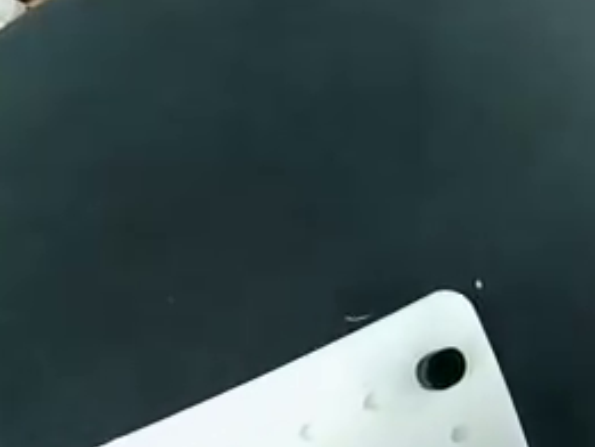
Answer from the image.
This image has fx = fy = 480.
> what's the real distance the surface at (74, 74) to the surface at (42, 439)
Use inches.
My estimate is 5.6 inches.
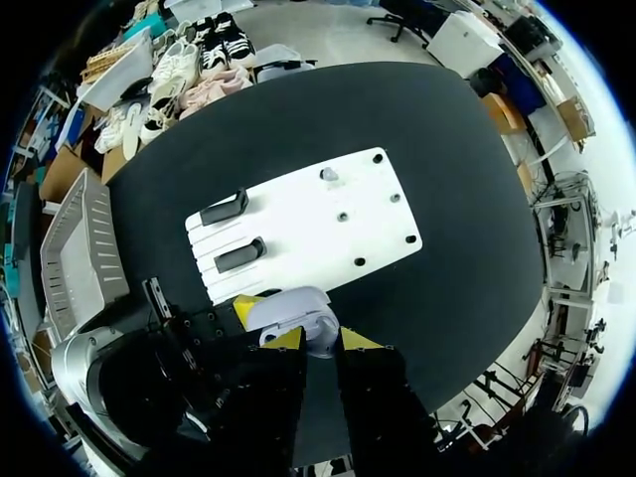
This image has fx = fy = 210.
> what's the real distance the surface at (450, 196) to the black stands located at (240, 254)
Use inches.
My estimate is 12.8 inches.
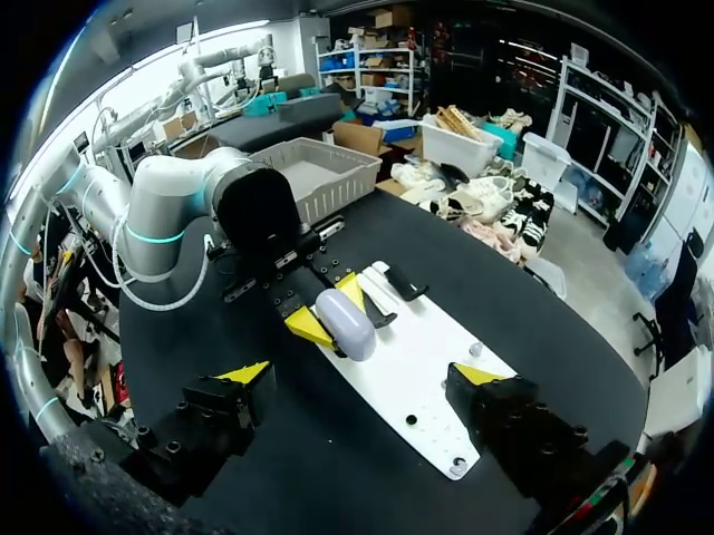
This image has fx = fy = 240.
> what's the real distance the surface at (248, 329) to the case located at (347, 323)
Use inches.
My estimate is 9.4 inches.
